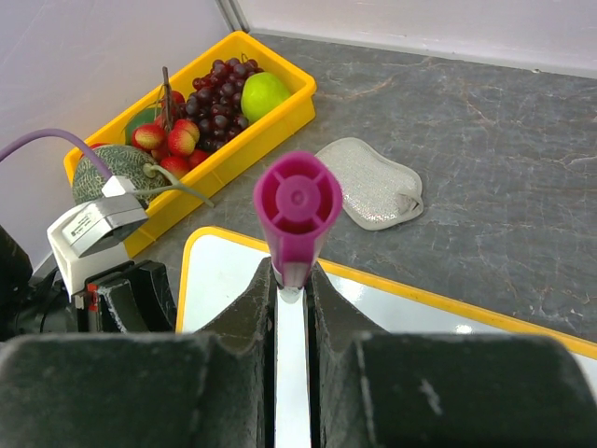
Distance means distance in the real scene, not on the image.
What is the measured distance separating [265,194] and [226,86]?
0.551 metres

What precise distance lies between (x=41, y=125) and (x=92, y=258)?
1.497 ft

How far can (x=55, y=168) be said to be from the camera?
616 mm

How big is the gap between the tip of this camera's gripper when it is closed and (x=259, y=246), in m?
0.098

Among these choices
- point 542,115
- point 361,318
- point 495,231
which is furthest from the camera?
point 542,115

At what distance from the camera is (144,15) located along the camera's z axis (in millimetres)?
631

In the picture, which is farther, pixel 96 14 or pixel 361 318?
pixel 96 14

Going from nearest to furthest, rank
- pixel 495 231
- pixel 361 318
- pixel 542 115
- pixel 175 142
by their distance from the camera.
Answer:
pixel 361 318 → pixel 495 231 → pixel 542 115 → pixel 175 142

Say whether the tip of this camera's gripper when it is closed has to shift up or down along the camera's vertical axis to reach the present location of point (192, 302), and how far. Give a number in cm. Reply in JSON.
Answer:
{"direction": "down", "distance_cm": 4.0}

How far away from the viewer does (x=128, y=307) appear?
0.255 meters

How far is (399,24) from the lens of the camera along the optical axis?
0.559 meters

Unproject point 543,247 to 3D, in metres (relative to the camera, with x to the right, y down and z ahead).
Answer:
(0.242, 0.023, 0.354)

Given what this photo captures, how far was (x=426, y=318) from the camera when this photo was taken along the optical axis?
0.185 metres

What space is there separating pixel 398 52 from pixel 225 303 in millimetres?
492

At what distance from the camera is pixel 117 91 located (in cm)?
64.7

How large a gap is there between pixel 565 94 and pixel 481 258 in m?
0.241

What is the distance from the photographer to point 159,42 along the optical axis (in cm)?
67.1

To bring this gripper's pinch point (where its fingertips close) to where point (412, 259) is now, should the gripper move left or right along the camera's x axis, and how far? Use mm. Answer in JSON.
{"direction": "right", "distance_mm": 126}

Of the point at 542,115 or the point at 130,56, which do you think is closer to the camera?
the point at 542,115

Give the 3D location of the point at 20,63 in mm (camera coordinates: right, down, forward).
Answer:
(-404, -235, 528)

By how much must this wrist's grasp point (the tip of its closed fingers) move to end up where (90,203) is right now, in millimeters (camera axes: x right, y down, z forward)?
(-137, -32, 94)

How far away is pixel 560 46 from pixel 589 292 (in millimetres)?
320

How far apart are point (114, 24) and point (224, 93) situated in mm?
233

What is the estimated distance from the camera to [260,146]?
0.516m

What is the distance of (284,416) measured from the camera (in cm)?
22.2

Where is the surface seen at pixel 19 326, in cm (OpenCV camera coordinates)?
(-20.8, 7.6, 27.0)
